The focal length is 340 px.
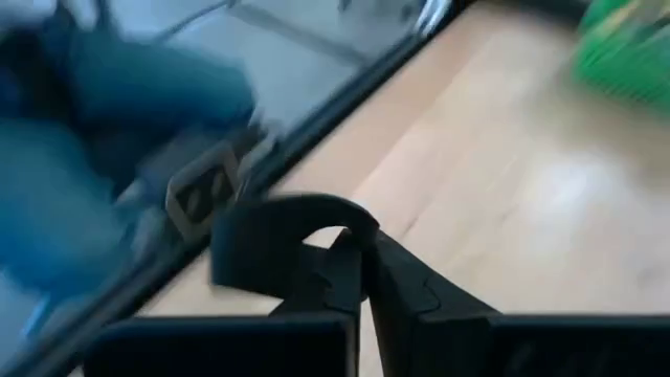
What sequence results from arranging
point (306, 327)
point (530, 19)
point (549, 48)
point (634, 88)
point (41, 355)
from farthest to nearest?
1. point (530, 19)
2. point (549, 48)
3. point (634, 88)
4. point (41, 355)
5. point (306, 327)

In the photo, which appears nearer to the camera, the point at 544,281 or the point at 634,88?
the point at 544,281

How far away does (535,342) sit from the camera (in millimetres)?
35

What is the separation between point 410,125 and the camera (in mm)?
286

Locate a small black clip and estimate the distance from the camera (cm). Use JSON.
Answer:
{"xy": [274, 240], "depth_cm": 10.5}

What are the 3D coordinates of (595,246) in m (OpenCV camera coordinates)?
(0.169, 0.039, 0.218)

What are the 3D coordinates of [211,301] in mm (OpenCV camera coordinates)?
(-69, 65, 193)

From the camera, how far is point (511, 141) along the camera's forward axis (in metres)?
0.276

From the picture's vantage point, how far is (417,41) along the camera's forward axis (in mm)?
365

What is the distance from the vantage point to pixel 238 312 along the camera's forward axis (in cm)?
19.1

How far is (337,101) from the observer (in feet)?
0.981

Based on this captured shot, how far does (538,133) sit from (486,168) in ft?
0.222

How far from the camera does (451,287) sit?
0.069 metres

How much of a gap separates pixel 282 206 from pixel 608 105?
13.59 inches

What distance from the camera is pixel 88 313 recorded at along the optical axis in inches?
7.27

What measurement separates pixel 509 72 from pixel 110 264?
1.215 feet

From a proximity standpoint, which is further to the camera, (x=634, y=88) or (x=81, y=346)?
(x=634, y=88)

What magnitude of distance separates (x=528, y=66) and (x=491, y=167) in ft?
0.513
